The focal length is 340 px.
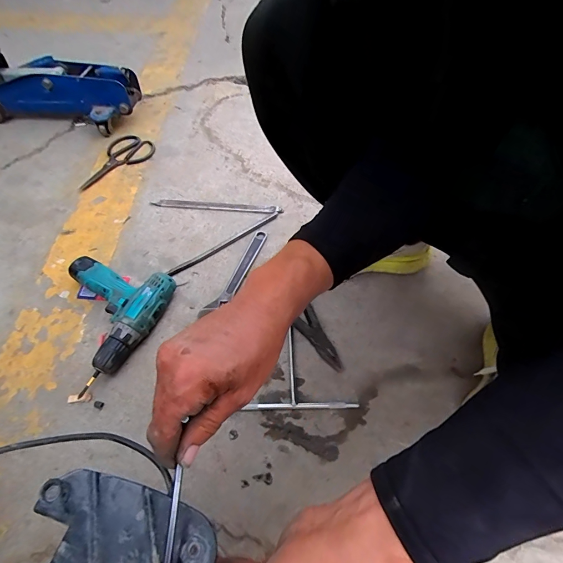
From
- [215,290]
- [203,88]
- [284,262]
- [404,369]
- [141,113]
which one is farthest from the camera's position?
[203,88]

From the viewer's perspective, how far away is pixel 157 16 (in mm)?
1318

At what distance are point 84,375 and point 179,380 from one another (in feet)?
1.348

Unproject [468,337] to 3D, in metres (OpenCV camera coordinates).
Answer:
(0.324, 0.097, 0.596)

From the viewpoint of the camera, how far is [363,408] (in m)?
0.515

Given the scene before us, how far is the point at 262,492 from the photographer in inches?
17.76

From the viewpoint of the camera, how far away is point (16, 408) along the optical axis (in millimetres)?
492

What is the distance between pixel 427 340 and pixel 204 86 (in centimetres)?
97.9

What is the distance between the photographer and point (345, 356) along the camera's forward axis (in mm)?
556

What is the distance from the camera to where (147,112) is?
3.061 feet

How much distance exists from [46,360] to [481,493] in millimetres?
606

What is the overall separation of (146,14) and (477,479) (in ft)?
5.724

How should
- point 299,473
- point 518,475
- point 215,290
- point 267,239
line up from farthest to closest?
point 267,239 > point 215,290 > point 299,473 > point 518,475

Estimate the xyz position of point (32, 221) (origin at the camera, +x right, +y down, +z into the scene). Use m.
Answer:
(-0.521, -0.126, 0.687)

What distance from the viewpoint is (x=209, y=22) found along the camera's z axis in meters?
1.311

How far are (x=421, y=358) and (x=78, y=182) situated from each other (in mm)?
818

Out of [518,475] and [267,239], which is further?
[267,239]

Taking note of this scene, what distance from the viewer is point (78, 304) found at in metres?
0.594

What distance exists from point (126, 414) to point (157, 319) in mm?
153

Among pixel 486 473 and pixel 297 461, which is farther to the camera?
pixel 297 461

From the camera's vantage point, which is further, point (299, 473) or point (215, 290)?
point (215, 290)

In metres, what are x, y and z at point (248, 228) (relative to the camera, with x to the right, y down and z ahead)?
(-0.071, -0.111, 0.708)

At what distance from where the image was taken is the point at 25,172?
774 millimetres
